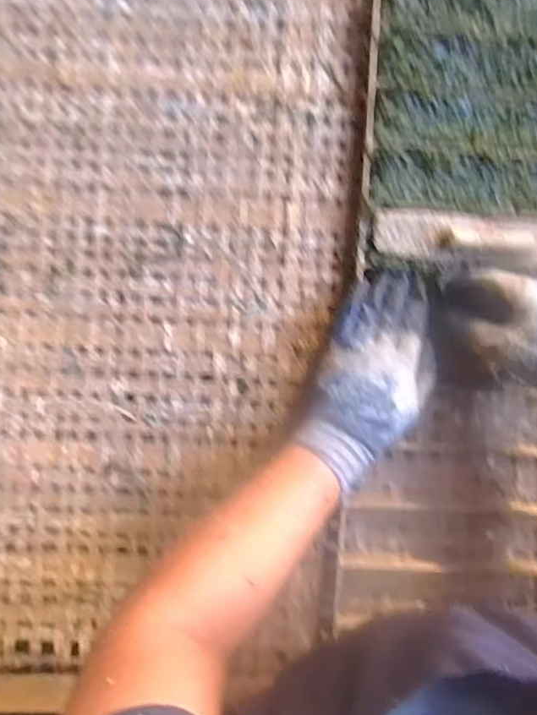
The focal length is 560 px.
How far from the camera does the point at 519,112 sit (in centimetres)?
55.2

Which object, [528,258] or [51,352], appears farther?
[51,352]

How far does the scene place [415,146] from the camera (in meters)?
0.550

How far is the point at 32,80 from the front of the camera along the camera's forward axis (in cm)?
60.2

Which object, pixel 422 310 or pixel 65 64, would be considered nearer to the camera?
pixel 422 310

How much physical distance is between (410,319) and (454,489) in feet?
0.618

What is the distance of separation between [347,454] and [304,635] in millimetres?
219

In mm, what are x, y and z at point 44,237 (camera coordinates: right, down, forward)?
(-227, -123, 597)

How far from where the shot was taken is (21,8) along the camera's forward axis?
608 mm

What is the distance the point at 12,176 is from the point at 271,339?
0.315 m

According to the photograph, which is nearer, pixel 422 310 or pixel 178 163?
pixel 422 310

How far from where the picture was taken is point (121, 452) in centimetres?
58.7

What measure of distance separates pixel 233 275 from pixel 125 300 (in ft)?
0.376

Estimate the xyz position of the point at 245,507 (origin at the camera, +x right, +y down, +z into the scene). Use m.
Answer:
(-0.016, 0.117, 0.437)

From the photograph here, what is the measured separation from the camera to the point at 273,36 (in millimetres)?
587

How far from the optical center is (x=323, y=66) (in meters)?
0.580

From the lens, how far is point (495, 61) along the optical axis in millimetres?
549

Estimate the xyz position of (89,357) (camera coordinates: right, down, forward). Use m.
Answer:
(-0.181, 0.001, 0.592)

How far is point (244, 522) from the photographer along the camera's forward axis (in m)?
0.426

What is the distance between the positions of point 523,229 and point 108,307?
1.398 feet

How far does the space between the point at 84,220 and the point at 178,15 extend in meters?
0.239
